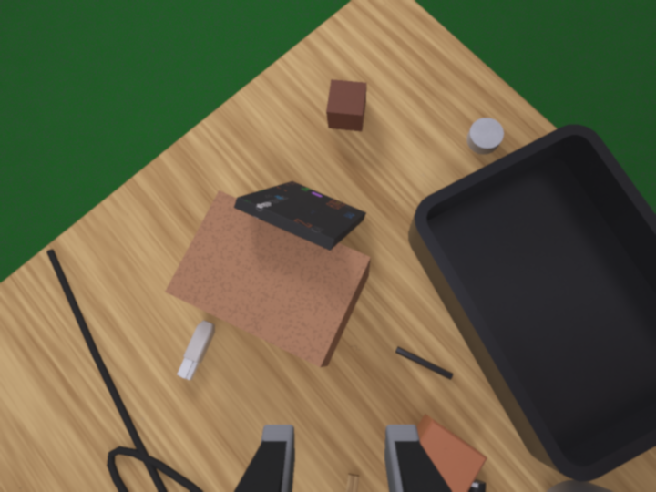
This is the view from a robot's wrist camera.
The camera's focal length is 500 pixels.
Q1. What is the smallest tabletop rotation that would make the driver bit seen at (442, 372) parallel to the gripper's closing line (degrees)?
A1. ~26 deg

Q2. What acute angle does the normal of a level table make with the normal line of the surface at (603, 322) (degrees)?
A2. ~0 deg

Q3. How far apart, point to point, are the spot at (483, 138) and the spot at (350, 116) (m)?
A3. ~0.117 m

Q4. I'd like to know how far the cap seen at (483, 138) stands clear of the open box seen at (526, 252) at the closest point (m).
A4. ~0.021 m

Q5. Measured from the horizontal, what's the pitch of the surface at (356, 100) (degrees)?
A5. ~0 deg

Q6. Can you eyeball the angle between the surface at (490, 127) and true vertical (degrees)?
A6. ~90 deg

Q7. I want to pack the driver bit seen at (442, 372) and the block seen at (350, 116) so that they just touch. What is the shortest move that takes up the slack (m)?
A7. ~0.194 m

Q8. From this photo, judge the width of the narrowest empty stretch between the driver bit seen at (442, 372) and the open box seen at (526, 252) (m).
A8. ~0.022 m

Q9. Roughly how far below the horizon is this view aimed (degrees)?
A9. ~77 deg

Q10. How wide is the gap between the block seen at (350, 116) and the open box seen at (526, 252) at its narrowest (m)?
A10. ~0.094 m

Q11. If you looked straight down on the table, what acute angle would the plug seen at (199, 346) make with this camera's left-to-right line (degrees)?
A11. ~68 deg

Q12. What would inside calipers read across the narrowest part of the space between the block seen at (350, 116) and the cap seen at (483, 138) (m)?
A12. ~0.094 m

